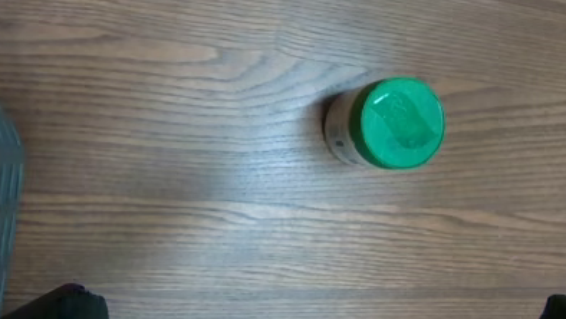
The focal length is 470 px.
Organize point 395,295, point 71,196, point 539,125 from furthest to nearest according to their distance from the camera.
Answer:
point 539,125, point 395,295, point 71,196

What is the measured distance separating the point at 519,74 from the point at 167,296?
378mm

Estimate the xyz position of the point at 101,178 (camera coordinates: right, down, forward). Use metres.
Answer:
(-0.136, 0.014, 0.362)

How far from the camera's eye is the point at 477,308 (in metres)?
0.432

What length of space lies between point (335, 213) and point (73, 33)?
9.79 inches

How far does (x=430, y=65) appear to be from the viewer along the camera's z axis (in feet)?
1.366

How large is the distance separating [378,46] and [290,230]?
0.582 feet

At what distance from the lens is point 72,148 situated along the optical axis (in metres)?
0.357

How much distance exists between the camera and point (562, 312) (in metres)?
0.085

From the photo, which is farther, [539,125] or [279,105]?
[539,125]

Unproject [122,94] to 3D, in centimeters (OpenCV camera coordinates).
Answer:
(-12.1, -5.0, 36.3)

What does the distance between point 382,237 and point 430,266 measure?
55 millimetres

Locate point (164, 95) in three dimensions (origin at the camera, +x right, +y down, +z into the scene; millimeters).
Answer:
(-92, -50, 370)

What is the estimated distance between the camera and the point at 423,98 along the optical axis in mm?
323

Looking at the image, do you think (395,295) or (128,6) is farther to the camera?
(395,295)

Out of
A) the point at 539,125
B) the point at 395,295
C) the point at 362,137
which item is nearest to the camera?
the point at 362,137

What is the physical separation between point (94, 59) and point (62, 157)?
7.6 cm

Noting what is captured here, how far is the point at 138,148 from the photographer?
36.7 centimetres

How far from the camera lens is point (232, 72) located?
1.246ft

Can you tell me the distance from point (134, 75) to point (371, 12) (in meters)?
0.206

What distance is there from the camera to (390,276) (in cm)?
41.2

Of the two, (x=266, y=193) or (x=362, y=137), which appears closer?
(x=362, y=137)

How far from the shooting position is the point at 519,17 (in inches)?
17.14
